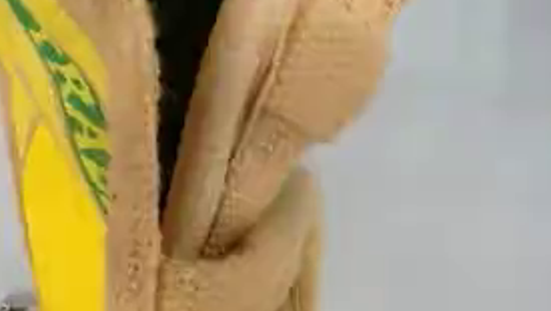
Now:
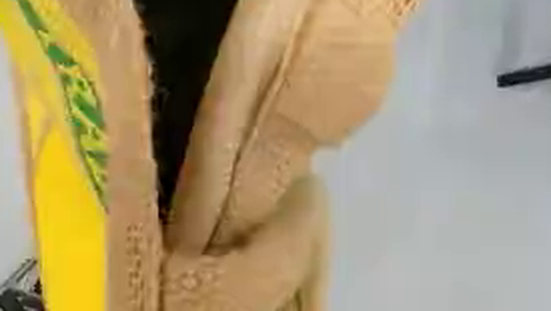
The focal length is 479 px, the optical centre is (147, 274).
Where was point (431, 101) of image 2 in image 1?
[499, 39]
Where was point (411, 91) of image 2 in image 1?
[471, 29]
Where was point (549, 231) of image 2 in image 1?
out of view
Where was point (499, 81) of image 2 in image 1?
out of view
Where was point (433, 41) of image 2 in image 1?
out of view
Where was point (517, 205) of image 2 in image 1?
out of view
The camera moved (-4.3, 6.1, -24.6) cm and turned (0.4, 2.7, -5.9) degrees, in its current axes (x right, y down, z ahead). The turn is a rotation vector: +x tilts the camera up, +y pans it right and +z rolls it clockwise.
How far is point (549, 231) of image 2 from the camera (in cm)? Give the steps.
Match in image 1: out of view, so can't triangulate
Depth ≈ 120.1 cm
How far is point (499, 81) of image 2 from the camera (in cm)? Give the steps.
Match in image 1: out of view, so can't triangulate
Depth ≈ 110.2 cm
